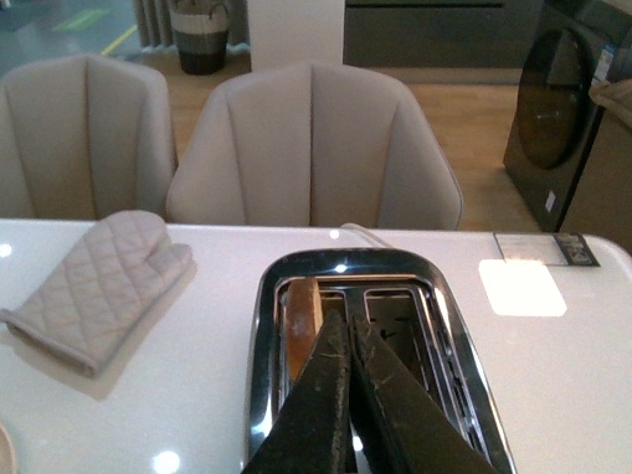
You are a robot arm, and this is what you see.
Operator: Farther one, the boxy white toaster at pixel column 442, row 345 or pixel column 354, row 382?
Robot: The boxy white toaster at pixel column 442, row 345
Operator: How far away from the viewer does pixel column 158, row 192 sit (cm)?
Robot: 85.2 cm
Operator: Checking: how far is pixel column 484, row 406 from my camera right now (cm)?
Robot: 30.8 cm
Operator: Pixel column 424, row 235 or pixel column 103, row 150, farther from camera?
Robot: Pixel column 103, row 150
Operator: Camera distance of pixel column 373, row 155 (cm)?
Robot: 88.3 cm
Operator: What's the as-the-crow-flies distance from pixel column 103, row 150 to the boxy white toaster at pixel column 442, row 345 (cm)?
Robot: 80.3 cm
